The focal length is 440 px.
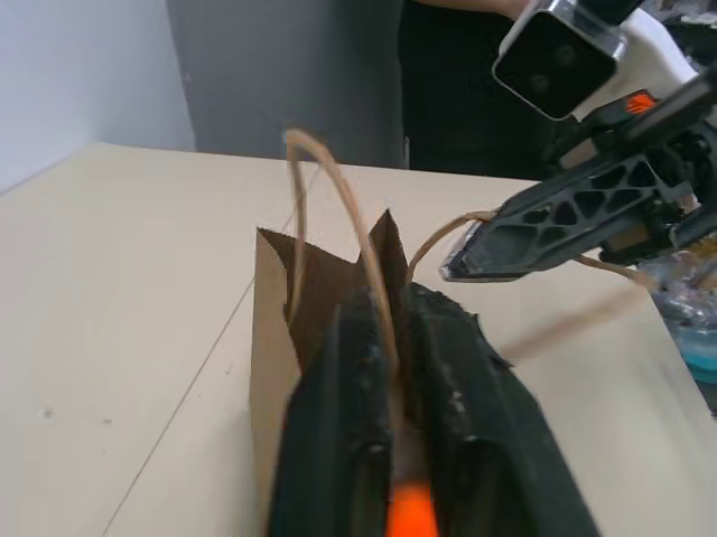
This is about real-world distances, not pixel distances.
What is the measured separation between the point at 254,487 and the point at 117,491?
0.083 meters

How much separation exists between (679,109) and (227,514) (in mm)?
291

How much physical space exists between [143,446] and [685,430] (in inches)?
14.29

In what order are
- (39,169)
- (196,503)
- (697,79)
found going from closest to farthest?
(697,79) → (196,503) → (39,169)

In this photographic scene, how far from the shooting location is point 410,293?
3.43 inches

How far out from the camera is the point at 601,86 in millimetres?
165

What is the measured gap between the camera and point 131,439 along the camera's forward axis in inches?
11.52

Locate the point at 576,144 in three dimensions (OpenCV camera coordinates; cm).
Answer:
(8.5, -4.9, 17.2)

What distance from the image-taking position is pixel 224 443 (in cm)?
29.1

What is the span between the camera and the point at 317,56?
0.863 meters

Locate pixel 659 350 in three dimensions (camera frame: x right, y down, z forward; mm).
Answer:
(239, 64, 348)

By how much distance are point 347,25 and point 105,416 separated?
0.800 m

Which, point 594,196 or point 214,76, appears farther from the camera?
point 214,76

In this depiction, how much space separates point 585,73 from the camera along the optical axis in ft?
0.544

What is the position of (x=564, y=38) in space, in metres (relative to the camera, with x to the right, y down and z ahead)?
(0.076, -0.086, 0.163)

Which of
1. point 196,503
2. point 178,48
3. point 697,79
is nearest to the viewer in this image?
point 697,79

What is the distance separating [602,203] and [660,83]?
5.4cm

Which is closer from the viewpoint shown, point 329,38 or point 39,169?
point 39,169

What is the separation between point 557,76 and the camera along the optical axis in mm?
172

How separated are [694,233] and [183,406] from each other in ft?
1.011

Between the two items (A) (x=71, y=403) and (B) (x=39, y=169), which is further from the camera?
(B) (x=39, y=169)

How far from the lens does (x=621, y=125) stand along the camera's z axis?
0.512 feet

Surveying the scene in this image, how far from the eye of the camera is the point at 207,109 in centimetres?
89.5
